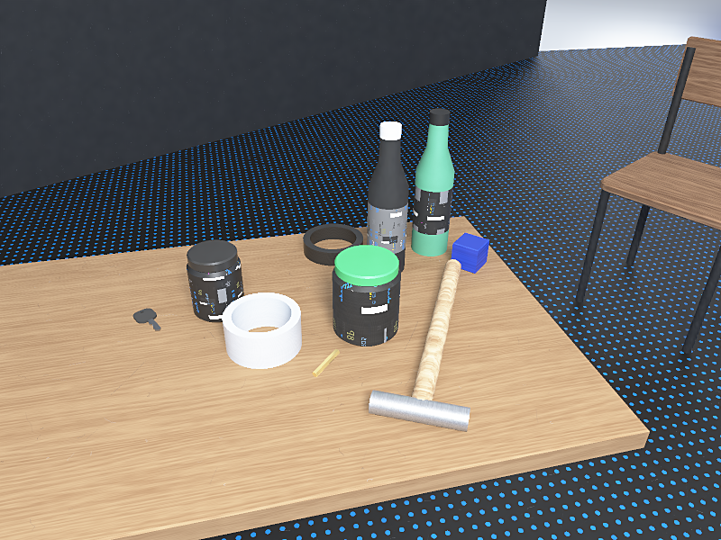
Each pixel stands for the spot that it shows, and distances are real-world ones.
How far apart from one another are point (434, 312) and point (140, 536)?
0.444m

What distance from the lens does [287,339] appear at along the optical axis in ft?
2.470

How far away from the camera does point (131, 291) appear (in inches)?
35.44

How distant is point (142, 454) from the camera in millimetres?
642

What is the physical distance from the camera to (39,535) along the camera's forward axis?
559 mm

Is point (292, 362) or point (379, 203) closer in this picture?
point (292, 362)

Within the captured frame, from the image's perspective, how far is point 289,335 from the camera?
2.468ft

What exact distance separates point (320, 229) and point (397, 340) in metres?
0.293

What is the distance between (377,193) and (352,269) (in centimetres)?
16.7

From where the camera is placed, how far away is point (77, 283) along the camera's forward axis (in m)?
0.915

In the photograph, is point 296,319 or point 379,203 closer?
point 296,319

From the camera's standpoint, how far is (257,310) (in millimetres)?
814

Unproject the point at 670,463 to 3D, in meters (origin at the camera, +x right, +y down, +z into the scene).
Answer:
(0.794, 0.496, 1.563)

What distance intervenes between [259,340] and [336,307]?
11.0cm

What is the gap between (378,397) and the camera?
0.681 meters

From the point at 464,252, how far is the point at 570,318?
4.239ft

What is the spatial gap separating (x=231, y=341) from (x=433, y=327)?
10.20 inches

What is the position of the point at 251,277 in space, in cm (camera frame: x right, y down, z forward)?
(-16.7, 1.2, 93.5)

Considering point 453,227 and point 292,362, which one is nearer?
point 292,362

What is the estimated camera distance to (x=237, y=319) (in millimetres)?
796

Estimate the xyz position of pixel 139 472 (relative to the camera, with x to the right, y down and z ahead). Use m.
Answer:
(-0.226, 0.207, 0.622)

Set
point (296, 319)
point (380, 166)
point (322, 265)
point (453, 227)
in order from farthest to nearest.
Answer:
point (453, 227) → point (322, 265) → point (380, 166) → point (296, 319)

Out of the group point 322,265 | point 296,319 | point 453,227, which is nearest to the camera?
point 296,319
